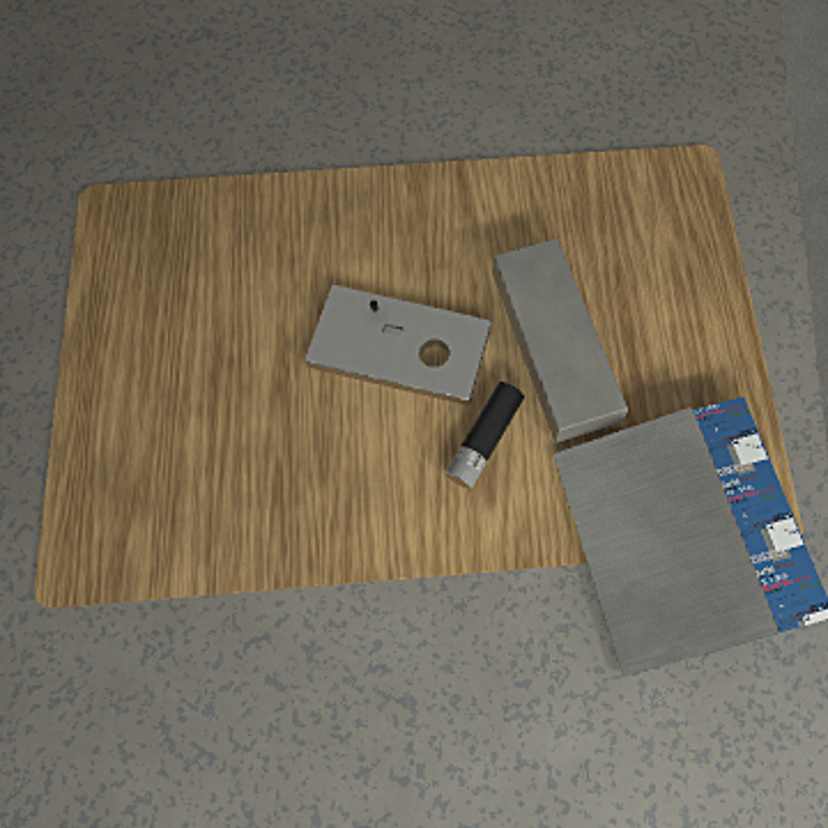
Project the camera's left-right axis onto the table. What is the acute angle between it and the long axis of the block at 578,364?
Roughly 74 degrees.

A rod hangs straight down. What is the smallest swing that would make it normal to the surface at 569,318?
Roughly 0 degrees.

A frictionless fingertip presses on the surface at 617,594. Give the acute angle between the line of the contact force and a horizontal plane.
Roughly 74 degrees.

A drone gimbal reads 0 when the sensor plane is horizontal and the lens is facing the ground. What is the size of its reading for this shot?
Roughly 20 degrees.

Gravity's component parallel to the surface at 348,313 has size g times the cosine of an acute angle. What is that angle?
Roughly 90 degrees.

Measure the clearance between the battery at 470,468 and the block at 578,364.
Roughly 9 mm.

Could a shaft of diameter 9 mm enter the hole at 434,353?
Yep.

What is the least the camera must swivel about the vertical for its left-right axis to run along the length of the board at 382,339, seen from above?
Roughly 16 degrees.

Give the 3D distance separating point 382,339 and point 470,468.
Roughly 101 mm.

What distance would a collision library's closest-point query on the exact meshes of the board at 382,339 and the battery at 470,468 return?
Roughly 9 mm.

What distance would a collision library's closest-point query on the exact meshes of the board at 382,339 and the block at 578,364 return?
Roughly 12 mm.

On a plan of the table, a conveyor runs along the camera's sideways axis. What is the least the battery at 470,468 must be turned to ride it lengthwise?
Roughly 59 degrees.

